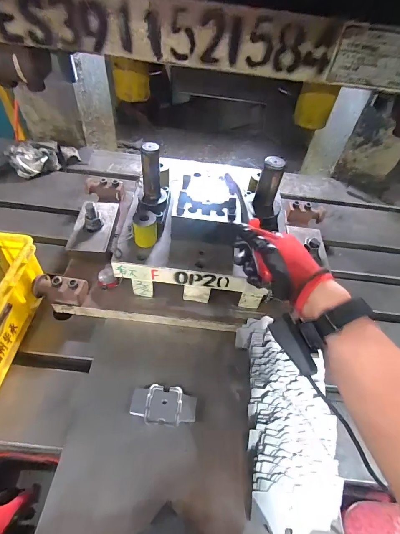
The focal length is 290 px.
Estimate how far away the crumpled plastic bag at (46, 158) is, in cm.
88.9
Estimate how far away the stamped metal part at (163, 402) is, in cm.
47.9
